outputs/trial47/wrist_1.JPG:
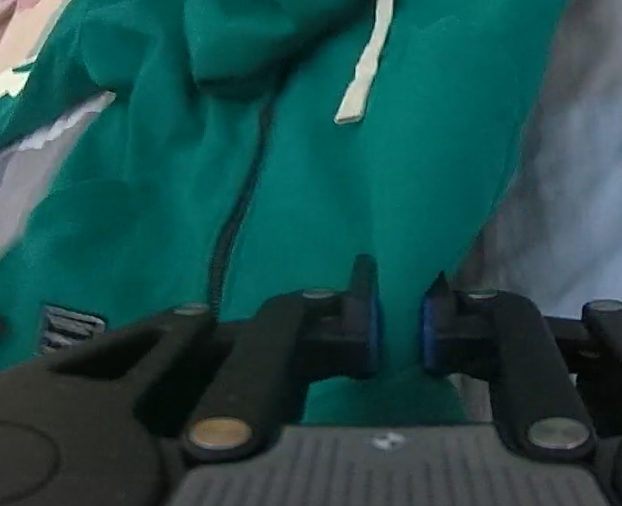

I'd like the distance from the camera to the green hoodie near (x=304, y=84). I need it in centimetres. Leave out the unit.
36.1
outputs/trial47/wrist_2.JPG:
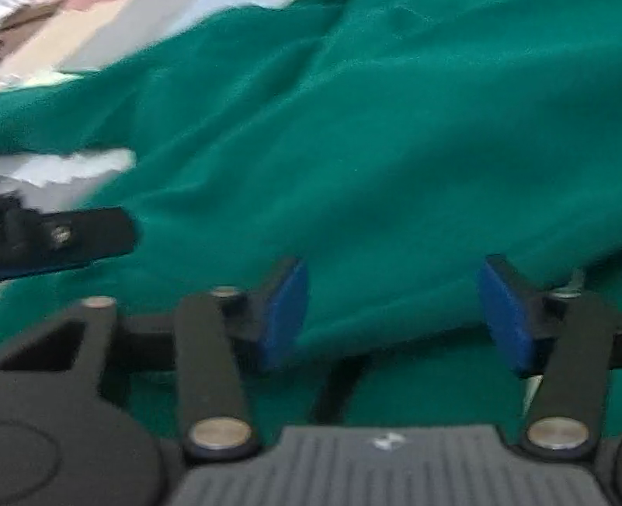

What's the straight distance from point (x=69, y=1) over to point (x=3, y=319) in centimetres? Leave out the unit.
86.3
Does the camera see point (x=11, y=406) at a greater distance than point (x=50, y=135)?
no
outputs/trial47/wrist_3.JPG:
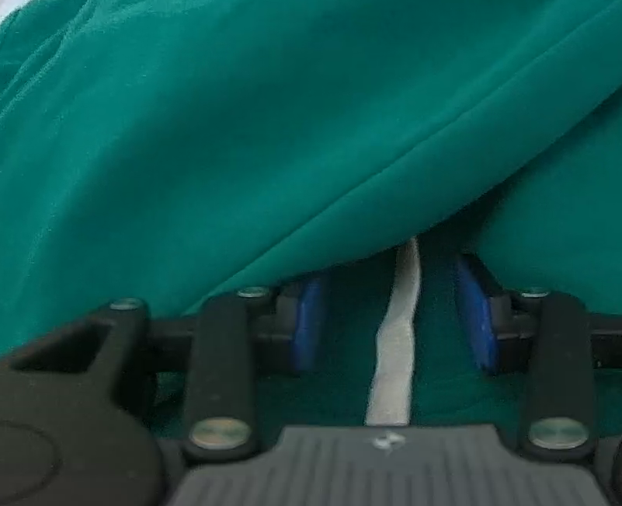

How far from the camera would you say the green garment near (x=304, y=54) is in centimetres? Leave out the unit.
16.1
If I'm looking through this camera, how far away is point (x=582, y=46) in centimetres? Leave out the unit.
14.7
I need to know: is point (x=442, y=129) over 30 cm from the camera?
no
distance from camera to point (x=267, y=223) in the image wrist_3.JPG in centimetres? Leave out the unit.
13.9
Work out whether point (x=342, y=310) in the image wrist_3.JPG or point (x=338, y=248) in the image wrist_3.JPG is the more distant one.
point (x=342, y=310) in the image wrist_3.JPG
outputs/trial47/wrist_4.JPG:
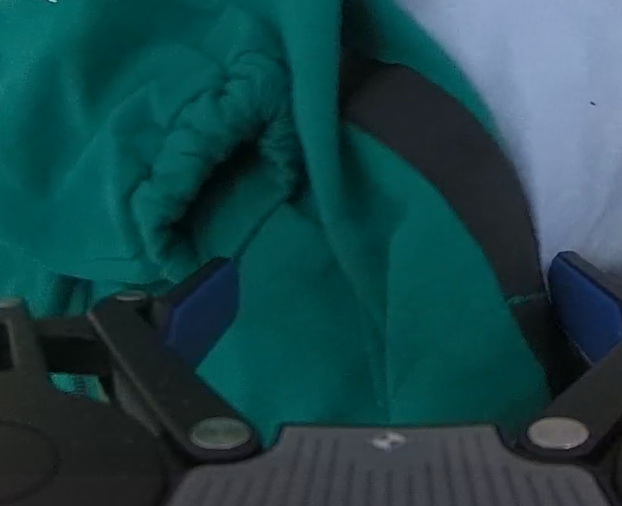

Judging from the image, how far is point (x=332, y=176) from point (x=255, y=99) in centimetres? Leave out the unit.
6.5
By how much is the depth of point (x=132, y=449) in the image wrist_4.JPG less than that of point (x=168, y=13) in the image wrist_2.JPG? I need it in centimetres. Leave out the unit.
68.2
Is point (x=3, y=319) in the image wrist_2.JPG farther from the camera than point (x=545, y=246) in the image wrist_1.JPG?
yes
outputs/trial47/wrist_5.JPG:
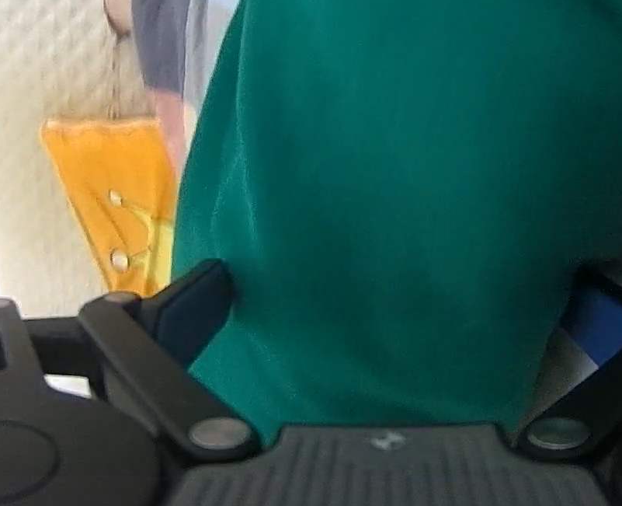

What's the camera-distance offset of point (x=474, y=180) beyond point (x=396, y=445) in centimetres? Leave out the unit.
3.6
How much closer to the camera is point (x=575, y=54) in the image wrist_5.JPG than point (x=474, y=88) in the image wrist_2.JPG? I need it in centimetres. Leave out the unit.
15.8
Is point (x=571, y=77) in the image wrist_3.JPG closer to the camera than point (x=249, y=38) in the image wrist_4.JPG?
yes
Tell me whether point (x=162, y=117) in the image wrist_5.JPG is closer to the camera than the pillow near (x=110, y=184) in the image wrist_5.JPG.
yes
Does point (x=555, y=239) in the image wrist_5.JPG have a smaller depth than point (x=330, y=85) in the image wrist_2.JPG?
yes
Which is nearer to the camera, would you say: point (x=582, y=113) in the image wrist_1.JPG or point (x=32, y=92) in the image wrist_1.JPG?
point (x=582, y=113) in the image wrist_1.JPG
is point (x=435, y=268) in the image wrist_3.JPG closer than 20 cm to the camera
yes
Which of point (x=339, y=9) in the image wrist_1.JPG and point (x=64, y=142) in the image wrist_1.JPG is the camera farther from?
point (x=64, y=142) in the image wrist_1.JPG
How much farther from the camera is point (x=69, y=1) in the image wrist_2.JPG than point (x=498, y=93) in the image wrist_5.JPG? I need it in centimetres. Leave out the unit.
86.2
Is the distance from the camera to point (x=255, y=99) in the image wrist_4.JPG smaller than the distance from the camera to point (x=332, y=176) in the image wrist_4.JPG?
no
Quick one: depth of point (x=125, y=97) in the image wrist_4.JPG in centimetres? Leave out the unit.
27.4
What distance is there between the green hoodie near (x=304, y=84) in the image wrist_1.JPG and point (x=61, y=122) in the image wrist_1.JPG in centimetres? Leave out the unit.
35.4
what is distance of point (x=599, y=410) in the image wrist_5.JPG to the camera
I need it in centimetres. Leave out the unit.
6.3
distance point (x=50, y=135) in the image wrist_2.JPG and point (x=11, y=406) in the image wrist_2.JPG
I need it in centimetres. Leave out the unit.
49.9
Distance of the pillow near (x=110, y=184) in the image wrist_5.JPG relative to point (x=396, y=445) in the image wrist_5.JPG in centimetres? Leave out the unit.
117.3
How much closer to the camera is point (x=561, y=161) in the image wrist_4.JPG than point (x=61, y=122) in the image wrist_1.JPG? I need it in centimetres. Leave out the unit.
42.4
